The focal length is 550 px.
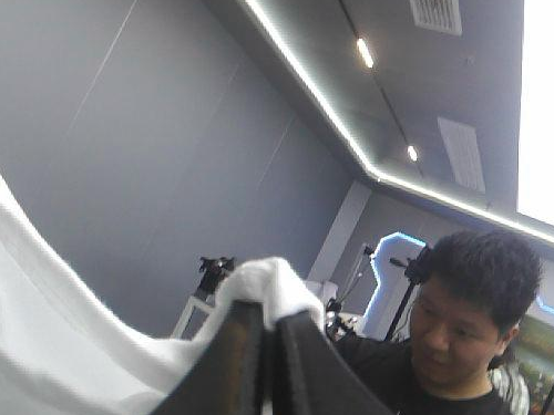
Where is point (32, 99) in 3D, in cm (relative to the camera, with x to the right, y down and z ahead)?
(-117.2, -52.2, 259.8)

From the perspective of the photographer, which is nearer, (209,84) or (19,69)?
(19,69)

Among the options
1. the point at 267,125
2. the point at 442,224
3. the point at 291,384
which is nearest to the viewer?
the point at 291,384

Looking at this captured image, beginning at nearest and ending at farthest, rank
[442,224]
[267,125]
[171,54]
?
[171,54], [267,125], [442,224]

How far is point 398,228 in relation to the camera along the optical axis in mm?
5612

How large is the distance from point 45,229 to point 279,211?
230.4 cm

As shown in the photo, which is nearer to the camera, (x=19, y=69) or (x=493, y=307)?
(x=493, y=307)

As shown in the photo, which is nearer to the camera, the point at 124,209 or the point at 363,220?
the point at 124,209

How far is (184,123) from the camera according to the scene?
3.492 m

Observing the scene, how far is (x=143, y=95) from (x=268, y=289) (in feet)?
10.452

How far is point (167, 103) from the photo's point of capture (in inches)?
130.36

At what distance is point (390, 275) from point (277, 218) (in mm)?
1194

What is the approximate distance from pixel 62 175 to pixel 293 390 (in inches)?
119.76

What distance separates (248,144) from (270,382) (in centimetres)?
406.5

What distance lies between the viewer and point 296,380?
3.35 inches

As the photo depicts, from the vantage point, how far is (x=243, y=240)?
456.4cm

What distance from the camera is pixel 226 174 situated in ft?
13.285

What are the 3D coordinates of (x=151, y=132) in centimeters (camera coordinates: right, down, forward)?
(-76.3, -45.8, 329.2)

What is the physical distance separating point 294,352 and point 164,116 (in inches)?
132.48

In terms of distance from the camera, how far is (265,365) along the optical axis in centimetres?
10.4

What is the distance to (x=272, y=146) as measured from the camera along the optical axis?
172.68 inches

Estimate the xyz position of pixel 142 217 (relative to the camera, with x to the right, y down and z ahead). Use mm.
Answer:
(-867, 64, 3506)

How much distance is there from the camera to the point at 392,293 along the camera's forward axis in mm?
5051
